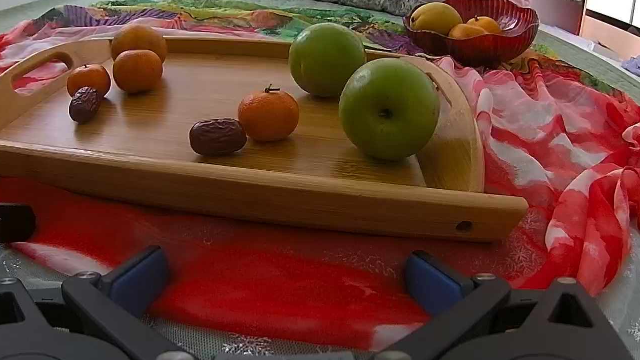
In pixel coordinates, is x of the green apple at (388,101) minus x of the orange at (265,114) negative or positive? Positive
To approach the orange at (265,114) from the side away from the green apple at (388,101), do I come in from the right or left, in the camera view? Left
